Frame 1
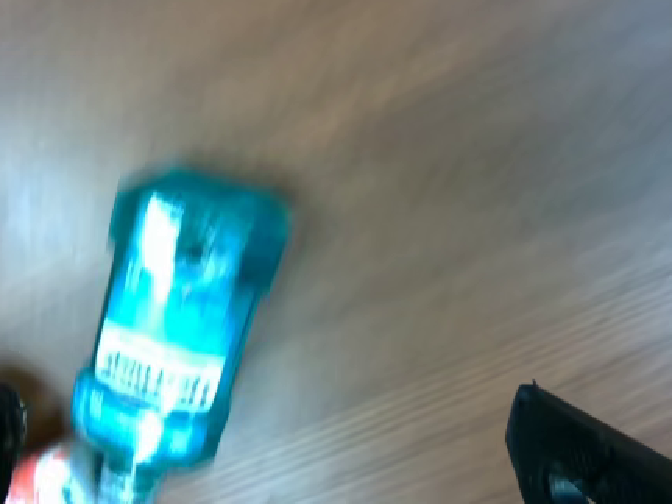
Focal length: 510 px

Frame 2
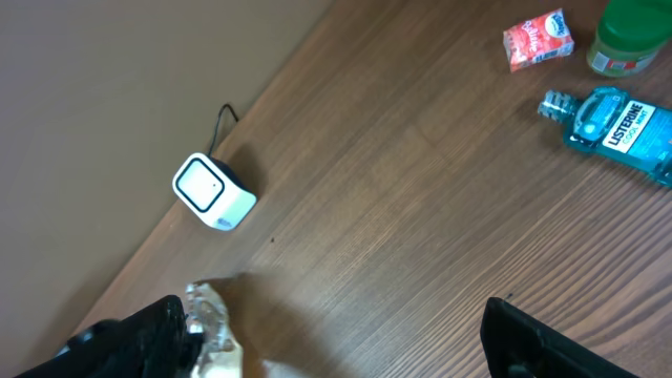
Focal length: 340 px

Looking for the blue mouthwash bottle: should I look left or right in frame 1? left
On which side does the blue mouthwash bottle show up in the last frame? right
